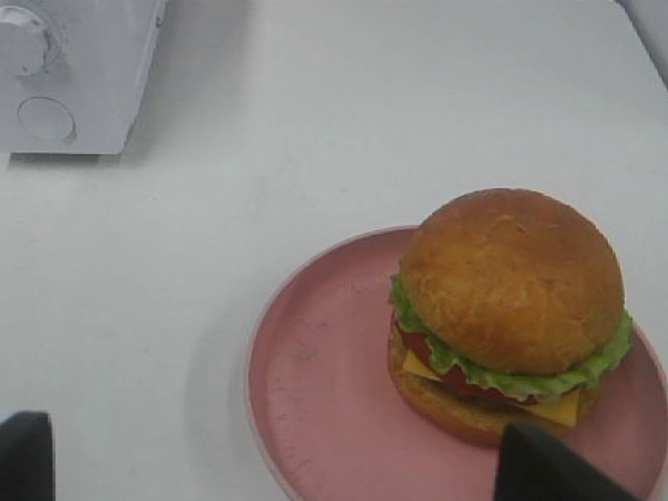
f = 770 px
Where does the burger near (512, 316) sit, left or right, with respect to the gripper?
My answer: right.
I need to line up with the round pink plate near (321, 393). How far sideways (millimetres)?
25 millimeters to the right to line up with the round pink plate near (321, 393).
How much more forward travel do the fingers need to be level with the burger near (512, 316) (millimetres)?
Looks like 195 millimeters.
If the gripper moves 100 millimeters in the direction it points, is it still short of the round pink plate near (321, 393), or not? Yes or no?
yes
